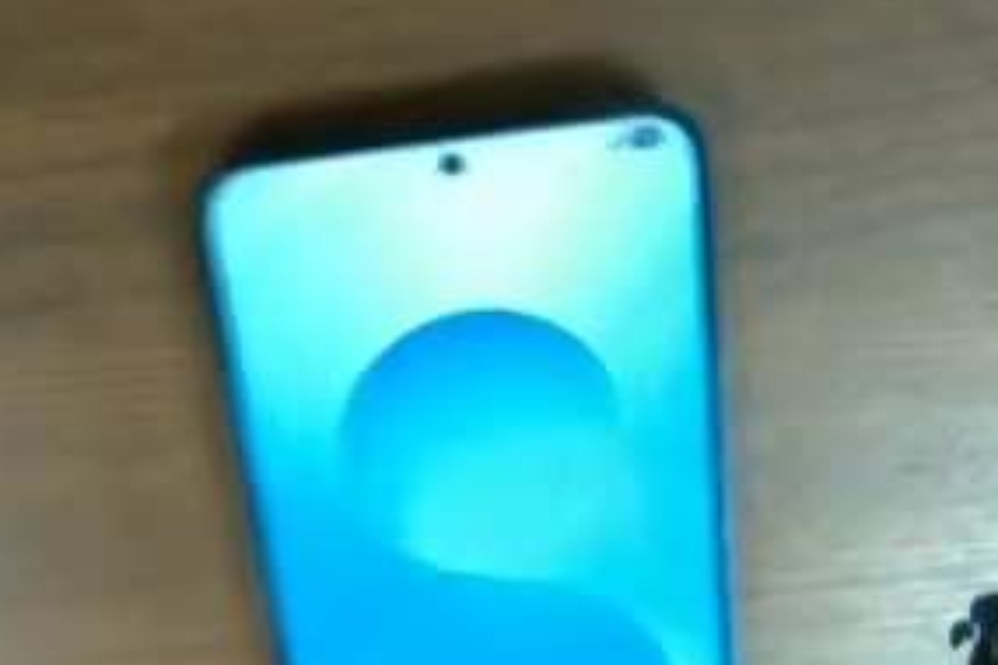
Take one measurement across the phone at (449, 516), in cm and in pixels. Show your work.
True span ~ 7.5 cm
Endpoints: (253, 528), (718, 501)
Span in pixels = sqrt((718 - 253)**2 + (528 - 501)**2) = 466 px
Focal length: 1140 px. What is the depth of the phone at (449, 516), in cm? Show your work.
Depth = focal length * true span / span in pixels = 1140 * 7.5 / 466 = 18.3 cm
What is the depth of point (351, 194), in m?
0.168
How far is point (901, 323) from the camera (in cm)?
19.2
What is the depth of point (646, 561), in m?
0.188
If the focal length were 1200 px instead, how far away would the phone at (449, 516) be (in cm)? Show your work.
Depth = focal length * true span / span in pixels = 1200 * 7.5 / 466 = 19.3 cm
